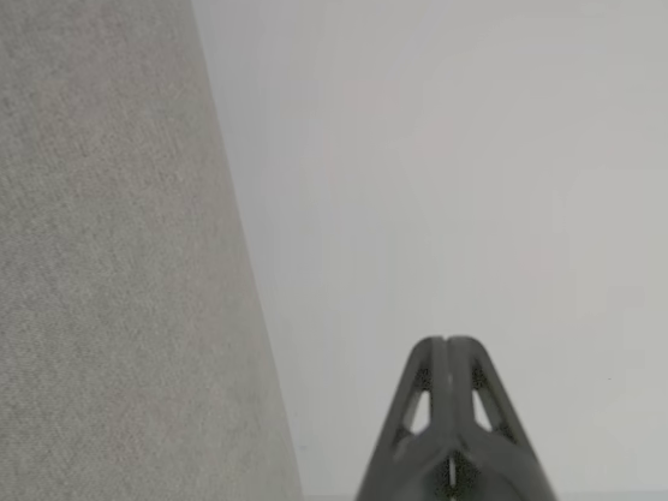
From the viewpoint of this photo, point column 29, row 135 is 218 millimetres away.
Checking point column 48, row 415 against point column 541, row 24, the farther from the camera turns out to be point column 541, row 24.
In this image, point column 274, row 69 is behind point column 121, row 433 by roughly 304 millimetres.
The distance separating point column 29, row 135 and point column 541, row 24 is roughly 413 millimetres.
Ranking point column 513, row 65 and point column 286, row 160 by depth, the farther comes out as point column 286, row 160.
